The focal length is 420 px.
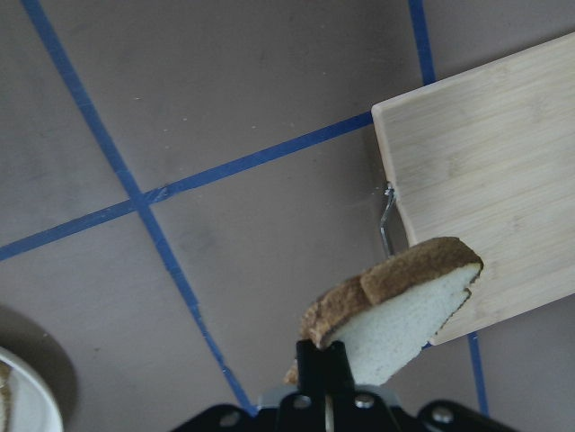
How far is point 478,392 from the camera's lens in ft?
1.499

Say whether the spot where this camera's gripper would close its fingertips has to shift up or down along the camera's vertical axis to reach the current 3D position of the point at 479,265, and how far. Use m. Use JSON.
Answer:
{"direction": "up", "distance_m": 0.036}

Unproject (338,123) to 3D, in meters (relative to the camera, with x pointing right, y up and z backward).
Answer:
(0.037, 0.070, -0.316)

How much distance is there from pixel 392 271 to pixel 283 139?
0.174m

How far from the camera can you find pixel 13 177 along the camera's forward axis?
29.5cm

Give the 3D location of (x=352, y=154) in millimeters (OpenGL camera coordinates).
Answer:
(49, 48, -327)

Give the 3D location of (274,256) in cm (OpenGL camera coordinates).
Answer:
(-1.3, -3.4, -35.2)

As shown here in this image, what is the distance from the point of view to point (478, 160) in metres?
0.327

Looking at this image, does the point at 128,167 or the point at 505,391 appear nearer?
the point at 128,167

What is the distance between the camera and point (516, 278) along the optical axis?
1.255 ft

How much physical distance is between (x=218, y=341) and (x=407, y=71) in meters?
0.275

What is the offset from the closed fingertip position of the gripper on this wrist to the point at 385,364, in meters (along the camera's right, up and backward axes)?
(0.034, -0.013, -0.040)

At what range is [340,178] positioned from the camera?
333mm

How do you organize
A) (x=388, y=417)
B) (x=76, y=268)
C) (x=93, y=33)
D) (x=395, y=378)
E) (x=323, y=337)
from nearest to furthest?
(x=388, y=417) → (x=323, y=337) → (x=93, y=33) → (x=76, y=268) → (x=395, y=378)

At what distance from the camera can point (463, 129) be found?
12.42 inches

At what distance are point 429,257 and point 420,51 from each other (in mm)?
195

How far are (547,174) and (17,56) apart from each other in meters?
0.396

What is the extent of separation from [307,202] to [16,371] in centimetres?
28.0

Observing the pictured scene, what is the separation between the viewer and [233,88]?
0.966 feet

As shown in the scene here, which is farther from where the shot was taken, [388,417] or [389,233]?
[389,233]

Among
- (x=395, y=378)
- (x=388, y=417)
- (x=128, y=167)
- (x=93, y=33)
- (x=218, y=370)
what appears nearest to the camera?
(x=388, y=417)

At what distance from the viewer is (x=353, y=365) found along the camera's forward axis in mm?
187

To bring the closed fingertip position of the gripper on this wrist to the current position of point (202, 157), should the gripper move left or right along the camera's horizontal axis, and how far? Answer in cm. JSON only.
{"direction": "left", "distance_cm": 7.6}

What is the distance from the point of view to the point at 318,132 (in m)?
0.316

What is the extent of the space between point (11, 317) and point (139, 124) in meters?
0.194

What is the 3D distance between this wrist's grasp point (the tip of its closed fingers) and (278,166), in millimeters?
189

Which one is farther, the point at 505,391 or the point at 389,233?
the point at 505,391
